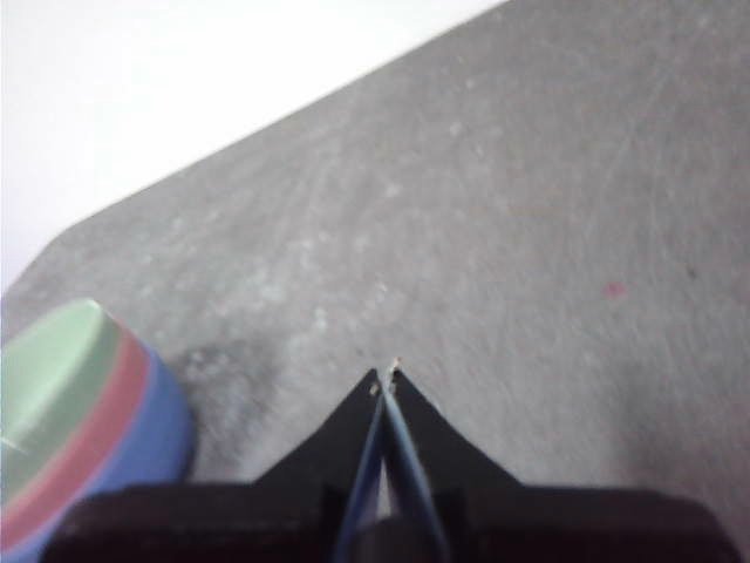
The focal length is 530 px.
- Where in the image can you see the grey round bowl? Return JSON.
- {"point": null}
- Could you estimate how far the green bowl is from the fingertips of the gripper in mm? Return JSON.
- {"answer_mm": 303}
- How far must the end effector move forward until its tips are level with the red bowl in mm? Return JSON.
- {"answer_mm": 115}
